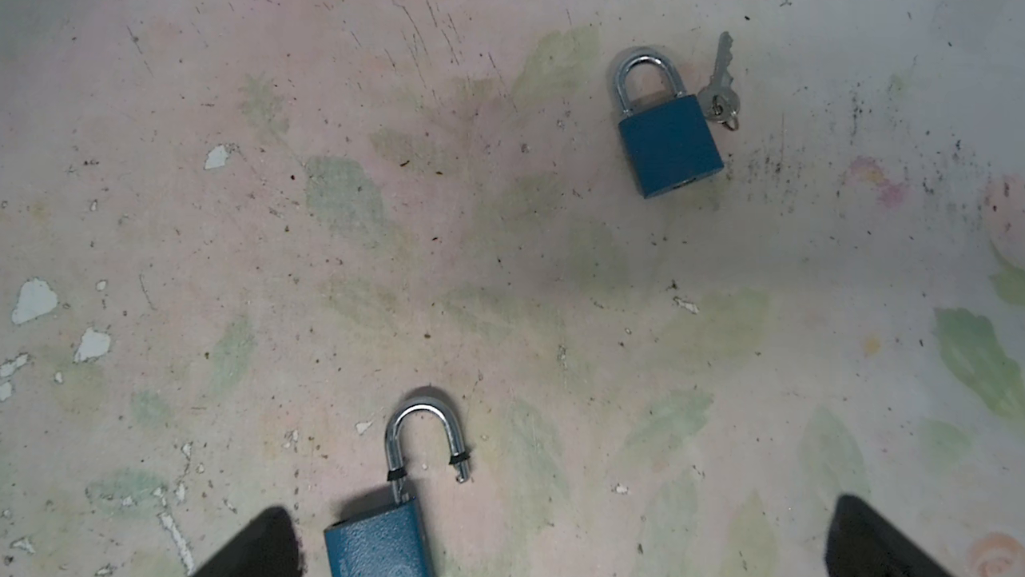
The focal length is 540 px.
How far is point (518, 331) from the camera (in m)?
0.241
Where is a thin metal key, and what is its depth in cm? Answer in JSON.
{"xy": [720, 101], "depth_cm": 25.6}
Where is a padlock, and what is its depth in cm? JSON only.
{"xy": [666, 137], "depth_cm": 24.1}
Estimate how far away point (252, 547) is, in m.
0.087
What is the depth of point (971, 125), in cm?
25.5
